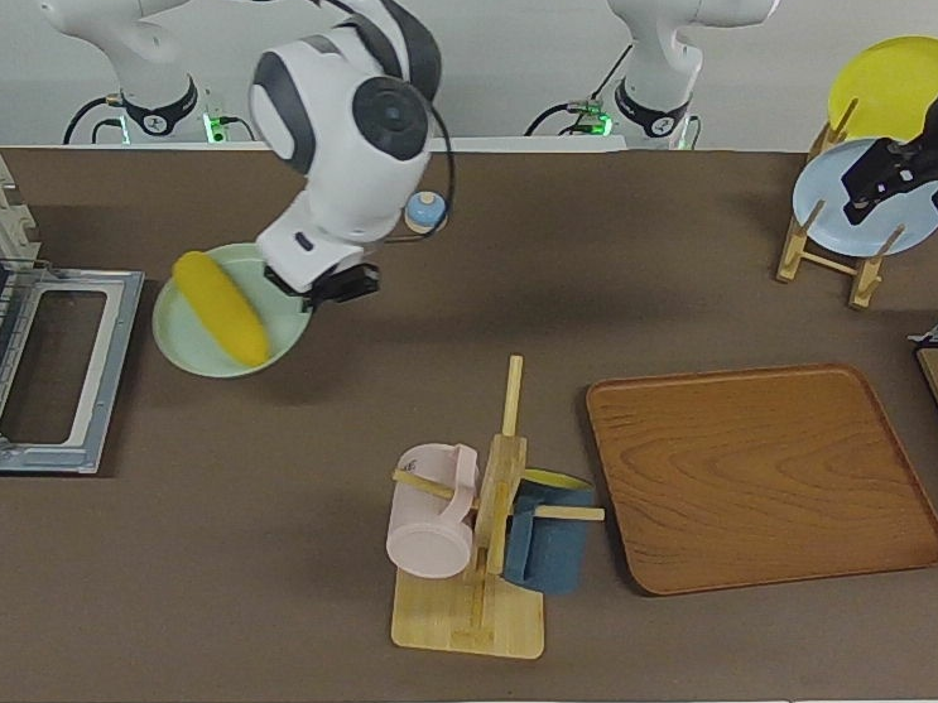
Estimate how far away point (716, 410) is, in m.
0.973
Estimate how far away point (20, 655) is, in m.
0.805
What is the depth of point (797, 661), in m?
0.808
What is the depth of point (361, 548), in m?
0.875
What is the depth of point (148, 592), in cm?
84.2
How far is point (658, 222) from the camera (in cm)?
116.5
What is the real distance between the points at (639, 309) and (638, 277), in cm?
5.7
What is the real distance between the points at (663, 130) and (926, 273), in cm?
44.5
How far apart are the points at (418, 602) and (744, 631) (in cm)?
34.8
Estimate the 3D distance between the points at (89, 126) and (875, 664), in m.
1.448
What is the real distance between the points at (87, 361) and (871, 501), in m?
0.969
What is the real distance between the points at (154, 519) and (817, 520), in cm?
76.4
